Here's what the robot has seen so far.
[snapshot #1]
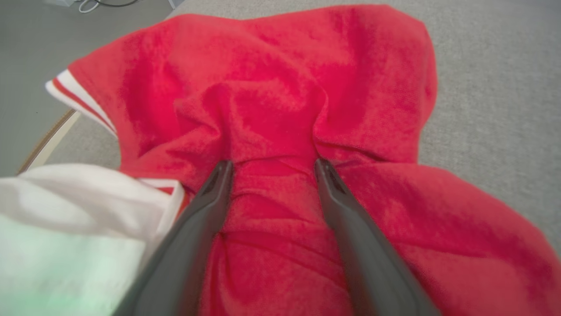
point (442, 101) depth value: 4.1 inches
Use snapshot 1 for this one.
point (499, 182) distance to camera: 3.4 inches
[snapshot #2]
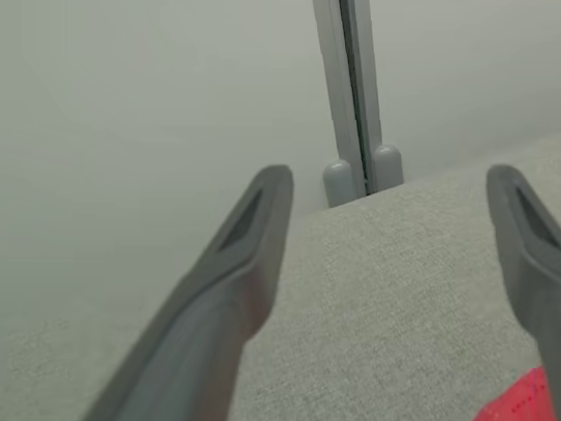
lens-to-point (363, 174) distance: 26.2 inches
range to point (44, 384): 11.5 inches
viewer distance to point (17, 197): 23.2 inches
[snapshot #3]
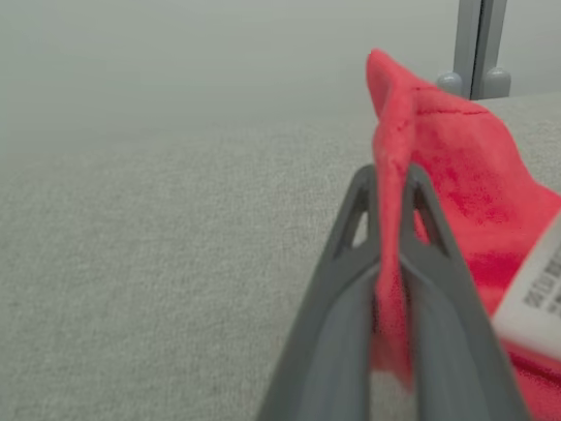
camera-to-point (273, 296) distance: 9.3 inches
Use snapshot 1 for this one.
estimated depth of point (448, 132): 3.8 inches
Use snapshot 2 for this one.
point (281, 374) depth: 9.9 inches
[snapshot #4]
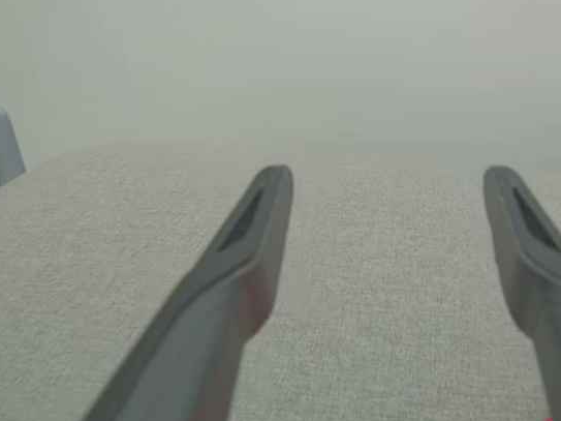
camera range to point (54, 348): 11.2 inches
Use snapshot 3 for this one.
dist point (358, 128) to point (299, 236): 4.4 inches
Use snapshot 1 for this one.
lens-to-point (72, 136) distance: 5.4 inches
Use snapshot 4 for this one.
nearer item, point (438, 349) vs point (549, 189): Point (438, 349)
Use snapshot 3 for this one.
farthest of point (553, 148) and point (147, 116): Point (147, 116)
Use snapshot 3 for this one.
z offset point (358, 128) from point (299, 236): 3.1 inches
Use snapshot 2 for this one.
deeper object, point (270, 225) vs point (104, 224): Point (104, 224)
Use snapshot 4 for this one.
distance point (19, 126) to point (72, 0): 10.4 inches
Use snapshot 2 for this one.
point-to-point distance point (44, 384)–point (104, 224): 13.7 inches
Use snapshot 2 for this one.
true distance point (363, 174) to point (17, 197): 15.0 inches
